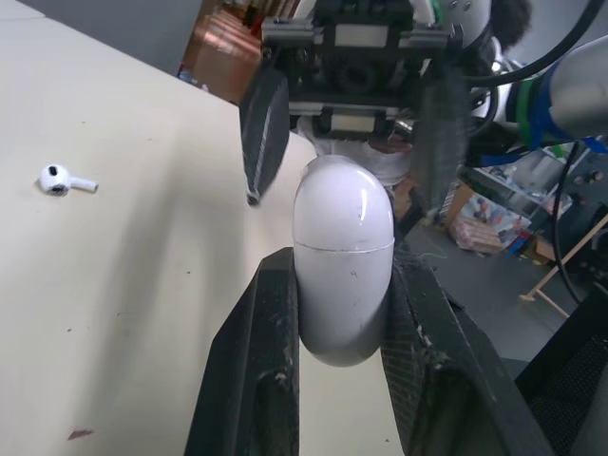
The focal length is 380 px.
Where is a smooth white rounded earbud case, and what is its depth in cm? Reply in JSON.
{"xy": [342, 229], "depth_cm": 7.1}
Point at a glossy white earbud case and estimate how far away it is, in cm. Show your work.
Pixel: (342, 275)
Opposite edges: (343, 158), (343, 366)
Span in the image = 366 - 158 = 208 px
Actual span ~ 4.3 cm
Depth = focal length * actual span / span in the image = 380 * 4.3 / 208 = 7.9 cm
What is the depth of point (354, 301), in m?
0.072
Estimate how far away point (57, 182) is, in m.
0.234
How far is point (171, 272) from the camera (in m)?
0.227
